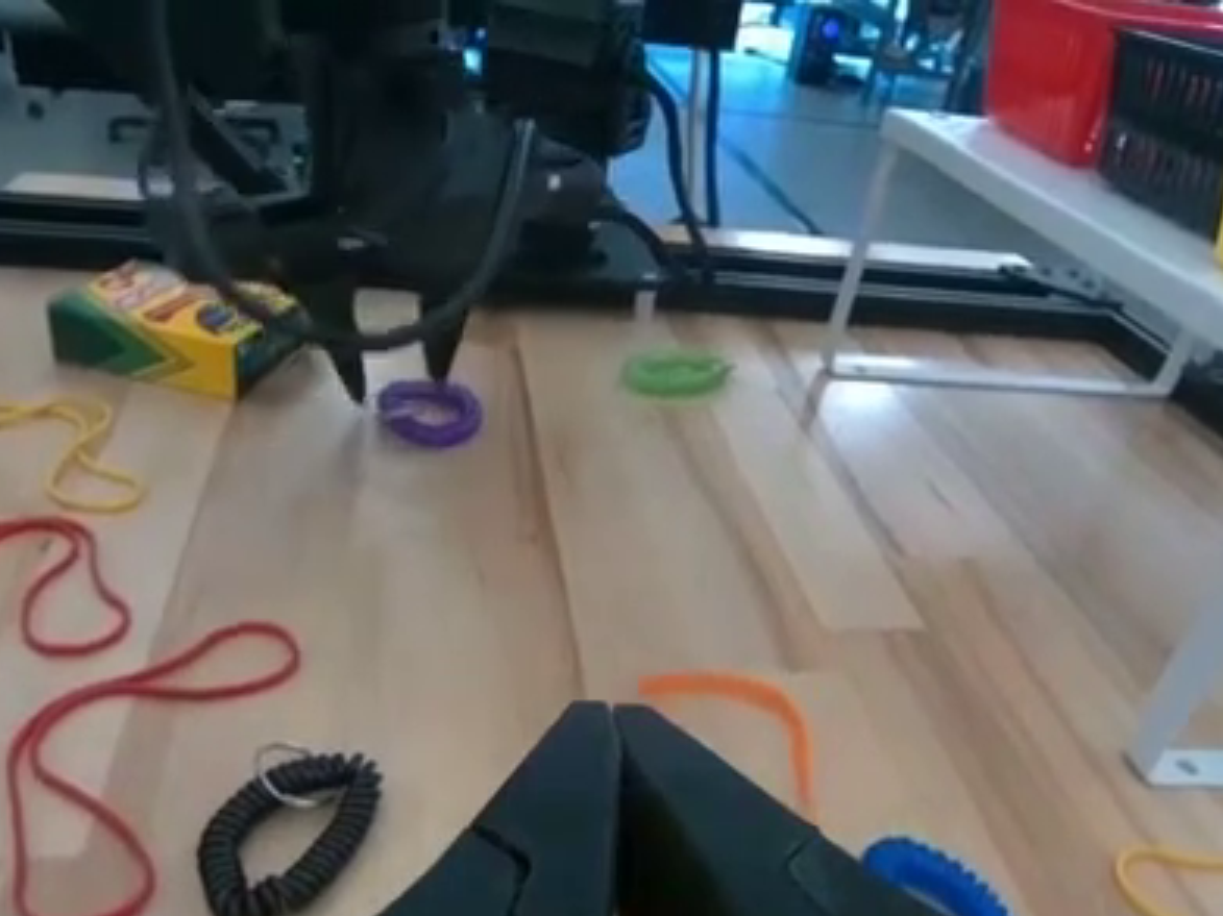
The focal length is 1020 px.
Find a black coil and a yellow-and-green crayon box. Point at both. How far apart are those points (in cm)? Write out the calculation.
Black coil: pixel (248, 905), depth: about 24.2 cm
Yellow-and-green crayon box: pixel (145, 326), depth: about 45.9 cm
Offset in the image plane: about 21.9 cm
Depth offset = 45.9 - 24.2 = 21.7 cm
Straight-line distance = sqrt(offset in the image plane^2 + depth offset^2) = sqrt(21.9^2 + 21.7^2) = 30.8 cm
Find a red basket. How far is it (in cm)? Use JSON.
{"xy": [1071, 67], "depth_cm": 41.0}
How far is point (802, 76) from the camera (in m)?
4.731
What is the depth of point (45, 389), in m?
0.454
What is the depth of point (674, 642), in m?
0.354
